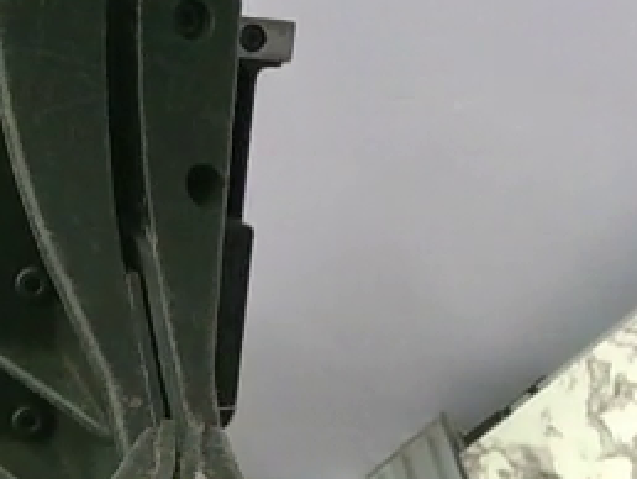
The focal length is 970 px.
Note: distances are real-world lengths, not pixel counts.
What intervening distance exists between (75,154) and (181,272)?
0.096 ft

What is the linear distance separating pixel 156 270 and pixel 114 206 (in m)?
0.017

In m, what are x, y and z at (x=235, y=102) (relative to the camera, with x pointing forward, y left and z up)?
(0.209, 0.018, 0.029)

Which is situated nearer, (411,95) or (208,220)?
(208,220)

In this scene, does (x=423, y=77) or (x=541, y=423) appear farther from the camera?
(x=541, y=423)

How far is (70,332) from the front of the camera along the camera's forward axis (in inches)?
7.50

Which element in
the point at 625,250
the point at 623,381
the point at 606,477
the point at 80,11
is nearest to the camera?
the point at 80,11

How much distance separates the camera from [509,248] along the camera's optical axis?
2.583 ft

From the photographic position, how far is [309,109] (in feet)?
2.350

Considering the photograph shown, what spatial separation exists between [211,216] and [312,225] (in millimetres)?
581

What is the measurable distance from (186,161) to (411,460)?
2.381 feet

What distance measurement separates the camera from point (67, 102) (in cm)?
17.6

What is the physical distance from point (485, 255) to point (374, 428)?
19.2 centimetres

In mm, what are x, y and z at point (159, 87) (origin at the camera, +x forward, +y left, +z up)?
(184, 30, 28)

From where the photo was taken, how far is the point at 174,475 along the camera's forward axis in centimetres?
11.7

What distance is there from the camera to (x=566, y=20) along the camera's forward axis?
0.705m

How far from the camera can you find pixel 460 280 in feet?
2.617

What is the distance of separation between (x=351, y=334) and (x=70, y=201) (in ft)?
2.145

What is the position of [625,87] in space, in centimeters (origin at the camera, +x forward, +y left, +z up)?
(73.3, -22.0, 10.8)

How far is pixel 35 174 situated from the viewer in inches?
6.72

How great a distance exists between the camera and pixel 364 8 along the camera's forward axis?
68.6cm

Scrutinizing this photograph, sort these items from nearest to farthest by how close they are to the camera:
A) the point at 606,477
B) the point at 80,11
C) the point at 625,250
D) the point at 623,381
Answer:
the point at 80,11 < the point at 606,477 < the point at 623,381 < the point at 625,250

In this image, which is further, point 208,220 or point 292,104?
point 292,104
